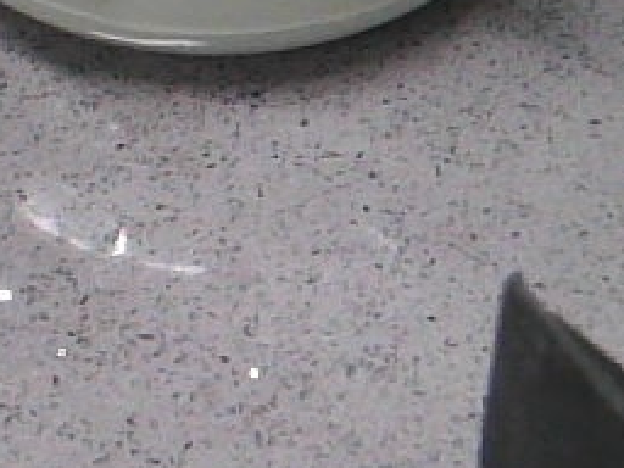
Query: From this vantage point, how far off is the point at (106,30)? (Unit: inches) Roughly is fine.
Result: 14 inches
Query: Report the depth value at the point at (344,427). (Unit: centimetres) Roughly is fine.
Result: 33 centimetres
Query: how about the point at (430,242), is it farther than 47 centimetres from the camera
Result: no
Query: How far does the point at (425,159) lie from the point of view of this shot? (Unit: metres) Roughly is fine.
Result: 0.37 metres
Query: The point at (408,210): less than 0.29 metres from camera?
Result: no
